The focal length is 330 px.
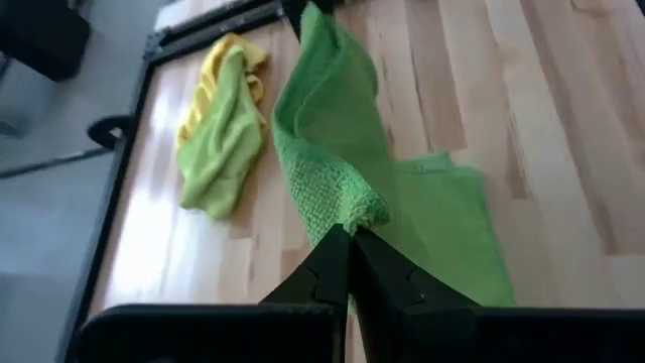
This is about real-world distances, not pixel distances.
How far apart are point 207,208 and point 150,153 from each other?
19.8 cm

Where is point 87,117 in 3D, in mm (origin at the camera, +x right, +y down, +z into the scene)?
(-1825, -517, 2474)

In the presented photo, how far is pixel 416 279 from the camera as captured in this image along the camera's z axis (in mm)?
68

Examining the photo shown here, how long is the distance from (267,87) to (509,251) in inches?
15.75

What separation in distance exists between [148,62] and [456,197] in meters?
0.641

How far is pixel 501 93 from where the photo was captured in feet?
1.203

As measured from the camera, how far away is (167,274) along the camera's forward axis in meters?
0.451

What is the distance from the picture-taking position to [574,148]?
1.057 feet

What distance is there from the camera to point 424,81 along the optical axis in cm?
40.9

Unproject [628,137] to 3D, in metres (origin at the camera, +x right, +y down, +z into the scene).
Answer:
(0.290, -0.045, 0.308)

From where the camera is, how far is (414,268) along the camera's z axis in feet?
0.243

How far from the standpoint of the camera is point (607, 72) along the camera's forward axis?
0.334 meters

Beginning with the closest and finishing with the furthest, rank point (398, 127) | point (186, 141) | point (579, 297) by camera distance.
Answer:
point (579, 297)
point (398, 127)
point (186, 141)

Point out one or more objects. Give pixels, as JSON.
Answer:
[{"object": "green towel", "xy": [359, 210]}]

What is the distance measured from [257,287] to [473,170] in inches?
11.02

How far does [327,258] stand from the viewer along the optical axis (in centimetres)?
7.9

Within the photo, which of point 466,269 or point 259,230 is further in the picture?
point 259,230

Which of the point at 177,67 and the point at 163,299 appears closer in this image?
the point at 163,299
